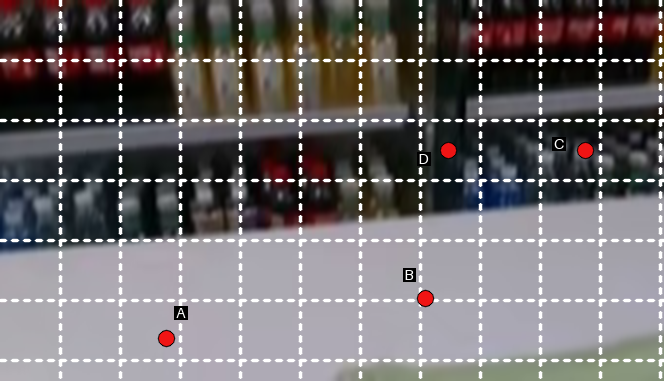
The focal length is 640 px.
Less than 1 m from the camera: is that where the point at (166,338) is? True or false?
true
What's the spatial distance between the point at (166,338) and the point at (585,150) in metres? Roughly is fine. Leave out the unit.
1.2
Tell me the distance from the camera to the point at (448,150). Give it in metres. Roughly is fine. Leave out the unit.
1.2
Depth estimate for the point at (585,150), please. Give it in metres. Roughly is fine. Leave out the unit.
1.4
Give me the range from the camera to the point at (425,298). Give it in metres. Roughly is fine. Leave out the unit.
0.4
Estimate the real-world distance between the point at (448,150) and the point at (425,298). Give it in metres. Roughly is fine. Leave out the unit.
0.8
